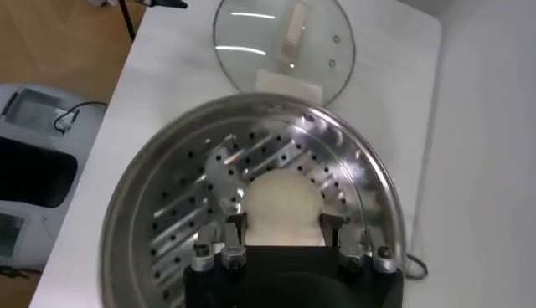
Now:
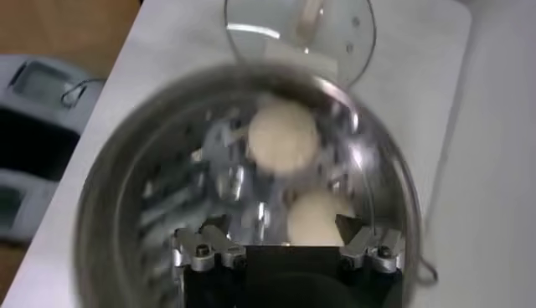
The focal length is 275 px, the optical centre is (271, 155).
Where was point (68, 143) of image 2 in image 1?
[64, 168]
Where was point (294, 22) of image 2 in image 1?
[279, 41]
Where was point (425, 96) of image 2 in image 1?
[406, 102]
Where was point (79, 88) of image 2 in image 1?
[71, 112]
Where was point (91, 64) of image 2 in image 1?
[81, 87]
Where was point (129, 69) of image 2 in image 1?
[128, 97]
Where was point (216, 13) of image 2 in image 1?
[205, 37]
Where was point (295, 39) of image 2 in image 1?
[281, 58]
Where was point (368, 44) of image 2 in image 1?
[350, 58]
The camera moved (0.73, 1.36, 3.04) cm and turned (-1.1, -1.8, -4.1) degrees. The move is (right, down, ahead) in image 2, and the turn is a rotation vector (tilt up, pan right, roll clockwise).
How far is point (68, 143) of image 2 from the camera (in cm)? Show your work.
Same point in image 1: (64, 168)
Lens distortion: small
Corrected for the turn = (64, 168) rotated by (1.1, 1.8, 4.1) degrees = (77, 148)
Disparity in x = 77 - 68 = 9 px, too small to triangulate
Depth by eye ≈ 83.3 cm
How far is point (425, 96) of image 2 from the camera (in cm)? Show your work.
Same point in image 1: (406, 102)
Lens distortion: small
Corrected for the turn = (406, 102) rotated by (1.1, 1.8, 4.1) degrees = (421, 106)
Disparity in y = 106 - 96 = 10 px
Pixels from centre = 106 - 155 = -49 px
Depth = (focal length * move down - pixels from centre * move ahead) / disparity = (275 * 1.36 - (-49) * 3.04) / 10 = (374 - (-148.96)) / 10 = 522.96 / 10 = 52.3 cm
